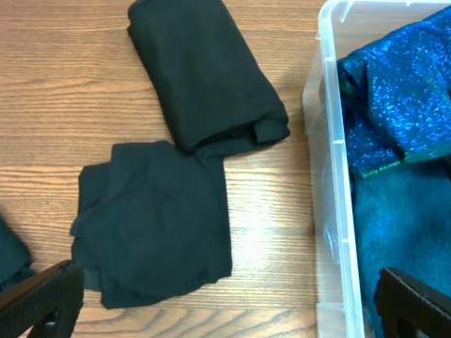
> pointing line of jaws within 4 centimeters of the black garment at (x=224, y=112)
yes
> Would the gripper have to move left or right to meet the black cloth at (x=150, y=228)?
left
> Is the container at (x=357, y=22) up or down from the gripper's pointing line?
up
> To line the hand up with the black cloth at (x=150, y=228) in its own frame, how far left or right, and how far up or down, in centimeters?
left: 8.1 centimeters; down: 12.3 centimeters
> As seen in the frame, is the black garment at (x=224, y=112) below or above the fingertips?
above
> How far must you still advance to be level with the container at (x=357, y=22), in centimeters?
27.3 centimeters
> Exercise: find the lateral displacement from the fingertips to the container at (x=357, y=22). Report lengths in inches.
right: 5.2 inches
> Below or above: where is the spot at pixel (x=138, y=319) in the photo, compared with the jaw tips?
below
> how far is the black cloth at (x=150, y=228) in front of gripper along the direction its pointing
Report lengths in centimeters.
18.8 centimeters
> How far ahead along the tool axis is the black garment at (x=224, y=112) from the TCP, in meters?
0.257 meters
